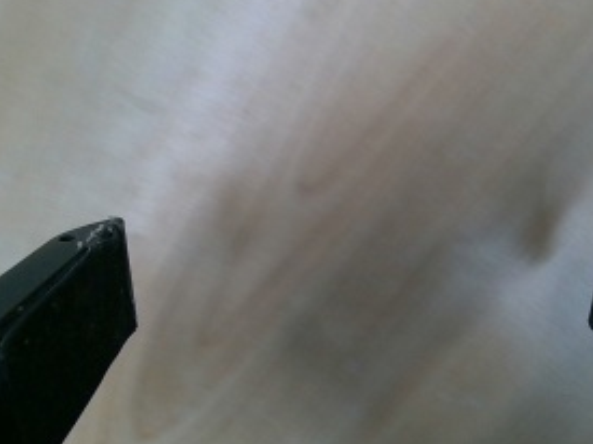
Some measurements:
**Question:** If you stretched a string from pixel (156, 289) straight to pixel (261, 419), how long would it be (cm)?
**Answer:** 4.8cm

**Question:** If I'm looking through this camera, how far away is pixel (261, 419) (cm)?
**Answer:** 13.4cm

**Question:** distance camera pixel (240, 5)
(in cm)
**Answer:** 10.6cm

**Question:** Pixel (5, 44) is how far from pixel (456, 102) (cm)?
**Answer:** 11.0cm

**Question:** Work out how far pixel (156, 289) is from the camera's viewpoint. (in cm)
**Answer:** 12.8cm

**Question:** Say how far pixel (285, 177) is from pixel (240, 5). (in cm)
**Answer:** 4.0cm

**Question:** How far off is pixel (285, 177) from whoever took this picture (cm)?
**Answer:** 11.4cm

**Question:** Find the distance between pixel (11, 52) and the camera. (in cm)
**Answer:** 11.8cm

